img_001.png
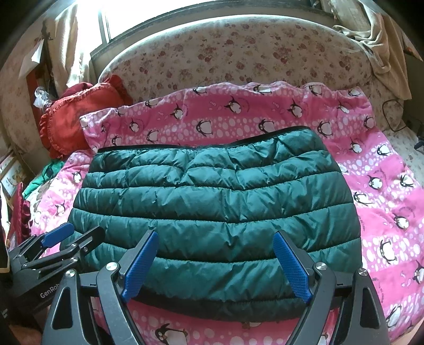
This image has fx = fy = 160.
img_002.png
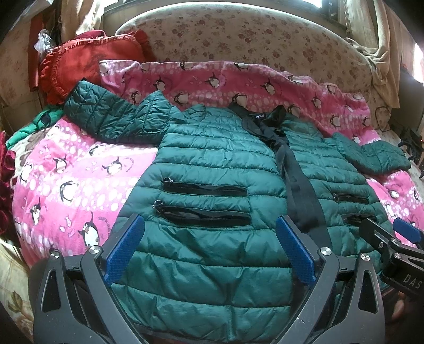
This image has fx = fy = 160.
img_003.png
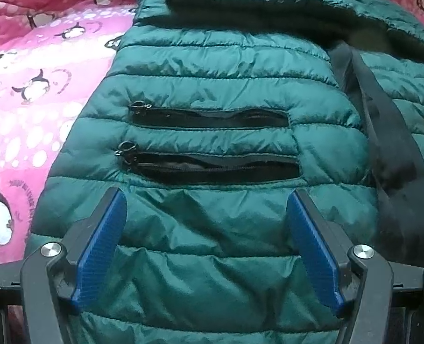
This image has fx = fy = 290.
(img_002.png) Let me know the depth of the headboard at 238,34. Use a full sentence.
The camera is separated from the headboard at 238,34 by 42.6 cm.

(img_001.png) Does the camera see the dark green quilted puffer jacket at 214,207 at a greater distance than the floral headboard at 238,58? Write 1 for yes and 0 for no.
0

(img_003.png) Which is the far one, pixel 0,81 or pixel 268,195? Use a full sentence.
Of pixel 0,81 and pixel 268,195, the one with the larger depth is pixel 0,81.

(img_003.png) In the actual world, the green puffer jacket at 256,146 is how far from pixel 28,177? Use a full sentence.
The green puffer jacket at 256,146 and pixel 28,177 sit about 16.9 cm from each other.

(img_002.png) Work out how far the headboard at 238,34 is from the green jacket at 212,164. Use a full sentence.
From the headboard at 238,34 to the green jacket at 212,164 it is 52.8 cm.

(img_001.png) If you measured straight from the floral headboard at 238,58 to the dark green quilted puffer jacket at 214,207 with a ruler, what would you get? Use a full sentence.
The floral headboard at 238,58 and the dark green quilted puffer jacket at 214,207 are 49.9 cm apart.

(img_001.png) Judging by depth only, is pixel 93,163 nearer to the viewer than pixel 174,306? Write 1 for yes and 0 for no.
0

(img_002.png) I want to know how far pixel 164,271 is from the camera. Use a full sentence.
Seen from the camera, pixel 164,271 lies at a depth of 13.9 cm.

